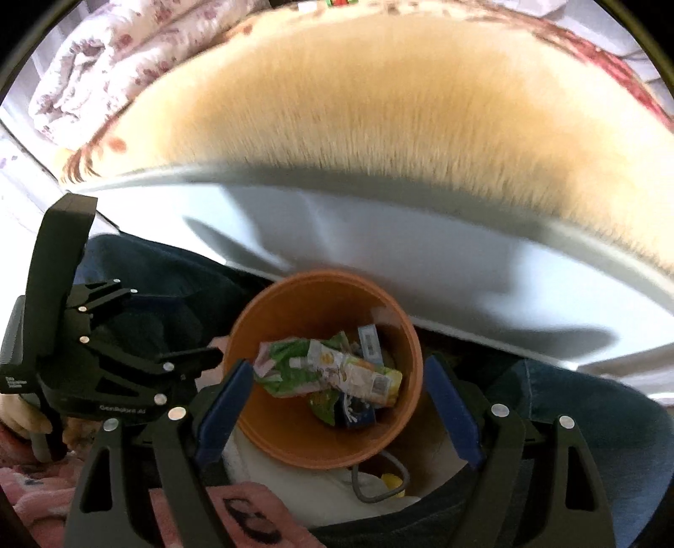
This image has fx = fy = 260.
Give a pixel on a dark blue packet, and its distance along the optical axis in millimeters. (x=358, y=415), 362 mm
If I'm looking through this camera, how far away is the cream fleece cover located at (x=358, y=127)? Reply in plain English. The cream fleece cover located at (x=358, y=127) sits 90 mm from the camera.
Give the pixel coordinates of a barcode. (x=370, y=342)
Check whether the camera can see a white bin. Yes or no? no
